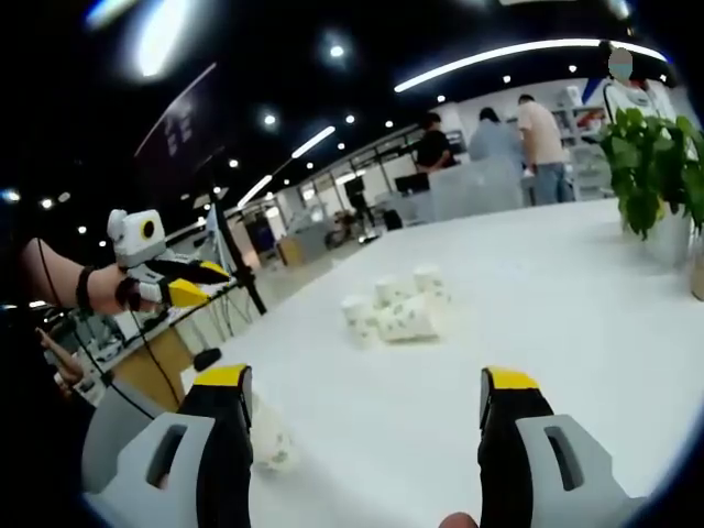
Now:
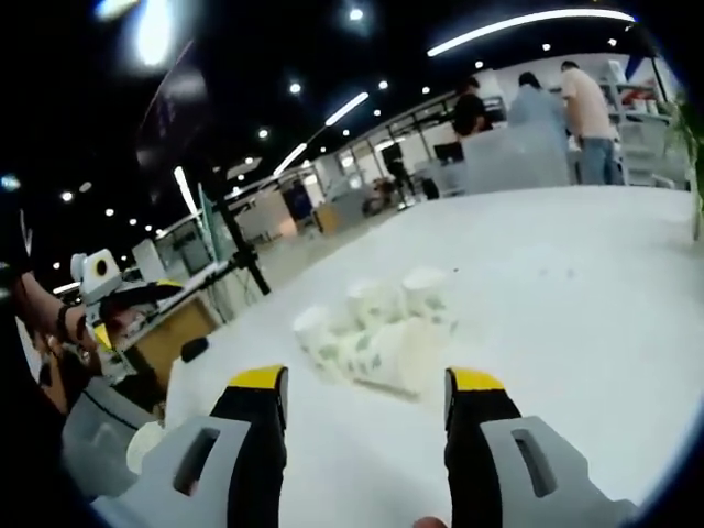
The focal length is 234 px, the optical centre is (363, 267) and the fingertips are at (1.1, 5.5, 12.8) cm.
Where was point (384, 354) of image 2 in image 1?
[416, 310]
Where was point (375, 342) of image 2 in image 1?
[407, 306]
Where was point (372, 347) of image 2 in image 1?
[406, 308]
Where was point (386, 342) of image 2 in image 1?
[415, 304]
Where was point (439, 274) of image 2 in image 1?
[437, 267]
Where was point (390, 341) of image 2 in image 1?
[418, 304]
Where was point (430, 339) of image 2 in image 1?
[435, 308]
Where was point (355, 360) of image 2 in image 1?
[394, 319]
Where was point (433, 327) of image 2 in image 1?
[437, 298]
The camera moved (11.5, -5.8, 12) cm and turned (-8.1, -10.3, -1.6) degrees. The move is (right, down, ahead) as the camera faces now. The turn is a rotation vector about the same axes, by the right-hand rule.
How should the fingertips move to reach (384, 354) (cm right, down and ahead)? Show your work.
Match in image 1: (416, 310)
Lens distortion: small
With the camera's turn undone = (416, 310) rotated by (8.1, 10.3, 1.6) degrees = (461, 280)
Disparity in x = 461 - 384 = 77 px
Pixels from centre = 461 - 363 = 98 px
Depth = (focal length * move right - pixels from centre * move ahead) / disparity = (234 * 11.5 - 98 * 12) / 77 = (2691 - 1176) / 77 = 1515 / 77 = 19.7 cm
Right of the camera ~ 1.8 cm
Down from the camera ~ 7.7 cm
Offset = (right, down, depth) - fingertips = (1.8, 7.7, 19.7) - (1.1, 5.5, 12.8) = (0.7, 2.2, 6.9) cm
Between the fingers? no
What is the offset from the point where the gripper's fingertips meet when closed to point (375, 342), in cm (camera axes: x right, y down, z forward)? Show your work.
Match in image 1: (407, 306)
Lens distortion: small
With the camera's turn undone = (407, 306) rotated by (8.1, 10.3, 1.6) degrees = (451, 275)
Disparity in x = 451 - 375 = 76 px
Pixels from centre = 451 - 363 = 88 px
Depth = (focal length * move right - pixels from centre * move ahead) / disparity = (234 * 11.5 - 88 * 12) / 76 = (2691 - 1056) / 76 = 1635 / 76 = 21.5 cm
Right of the camera ~ 1.1 cm
Down from the camera ~ 7.2 cm
Offset = (right, down, depth) - fingertips = (1.1, 7.2, 21.5) - (1.1, 5.5, 12.8) = (0.0, 1.7, 8.7) cm
Between the fingers? no
